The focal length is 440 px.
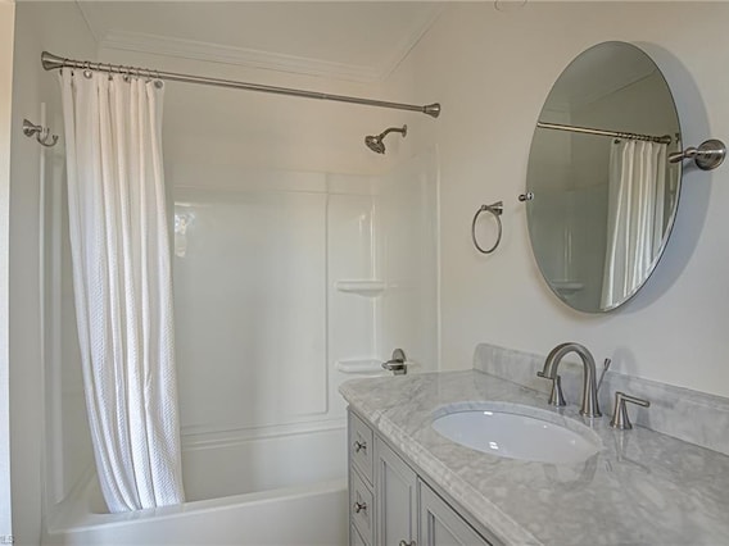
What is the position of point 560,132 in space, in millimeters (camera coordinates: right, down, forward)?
(569, -408, 1266)

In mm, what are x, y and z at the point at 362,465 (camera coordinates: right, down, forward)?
(-5, 558, 1265)

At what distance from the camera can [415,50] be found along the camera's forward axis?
2.28 meters

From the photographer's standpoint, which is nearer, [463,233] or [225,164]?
[463,233]

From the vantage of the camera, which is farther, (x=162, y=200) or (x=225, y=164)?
(x=225, y=164)

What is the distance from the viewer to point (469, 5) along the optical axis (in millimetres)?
1765

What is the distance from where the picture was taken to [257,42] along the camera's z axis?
2.40 meters

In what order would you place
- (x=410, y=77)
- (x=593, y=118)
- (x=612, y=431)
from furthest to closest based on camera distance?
(x=410, y=77) → (x=593, y=118) → (x=612, y=431)

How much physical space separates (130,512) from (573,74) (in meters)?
2.07

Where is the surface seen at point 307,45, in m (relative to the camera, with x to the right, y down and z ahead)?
(-0.31, -1.26, 2.42)

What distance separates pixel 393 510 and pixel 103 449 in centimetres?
117

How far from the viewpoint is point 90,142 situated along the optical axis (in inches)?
63.6

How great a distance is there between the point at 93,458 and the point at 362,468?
1515 millimetres

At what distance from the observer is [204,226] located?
98.3 inches

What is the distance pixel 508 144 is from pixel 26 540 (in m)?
2.03

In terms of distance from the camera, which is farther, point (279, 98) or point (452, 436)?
point (279, 98)

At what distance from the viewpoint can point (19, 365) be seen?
136 cm

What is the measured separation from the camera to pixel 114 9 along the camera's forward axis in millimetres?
2077

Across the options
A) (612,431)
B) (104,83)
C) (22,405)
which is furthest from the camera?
(104,83)

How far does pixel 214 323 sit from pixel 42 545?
1.22 m

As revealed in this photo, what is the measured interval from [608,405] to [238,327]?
200 centimetres

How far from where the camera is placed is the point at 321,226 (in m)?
2.69

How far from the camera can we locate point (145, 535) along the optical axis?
1578 mm
